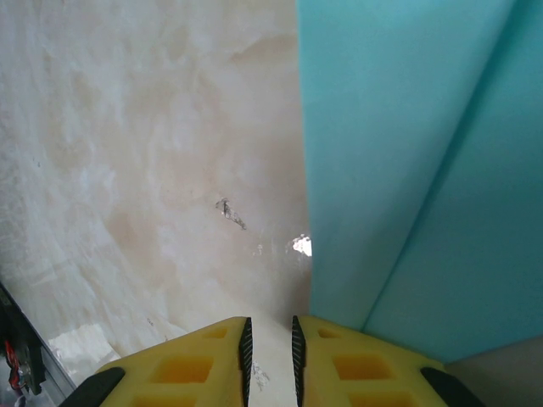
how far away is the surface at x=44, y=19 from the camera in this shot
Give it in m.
Estimated at 0.166 m.
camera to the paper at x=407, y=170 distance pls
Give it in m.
It's roughly 0.067 m from the lens.
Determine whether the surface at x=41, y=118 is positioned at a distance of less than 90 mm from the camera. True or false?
false
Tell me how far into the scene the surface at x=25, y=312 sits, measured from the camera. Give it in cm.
It's about 33.8 cm away.
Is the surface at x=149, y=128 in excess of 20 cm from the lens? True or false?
false
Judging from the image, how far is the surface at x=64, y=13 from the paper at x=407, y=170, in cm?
Looks like 16.8 cm.
